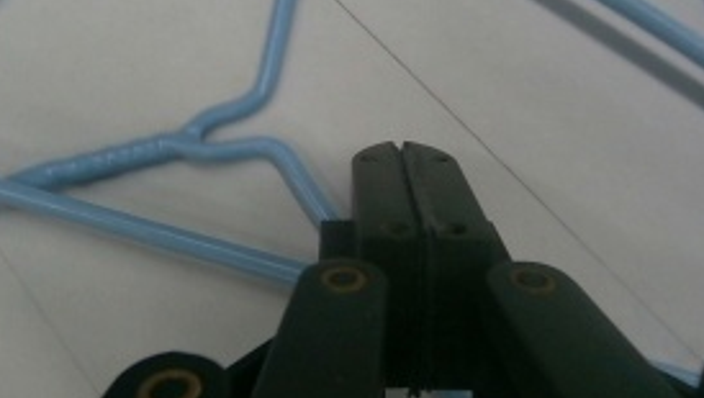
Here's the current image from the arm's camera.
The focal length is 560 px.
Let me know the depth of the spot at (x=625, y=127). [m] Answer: Around 0.115 m.
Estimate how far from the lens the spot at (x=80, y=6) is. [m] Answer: 0.129 m or so.
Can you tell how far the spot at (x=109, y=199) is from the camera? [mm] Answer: Somewhere near 121 mm.
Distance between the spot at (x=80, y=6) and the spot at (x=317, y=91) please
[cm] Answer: Just about 6.1 cm.
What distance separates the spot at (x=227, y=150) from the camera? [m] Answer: Somewhere near 0.118 m.
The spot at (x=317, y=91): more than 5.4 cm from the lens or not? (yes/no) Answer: yes
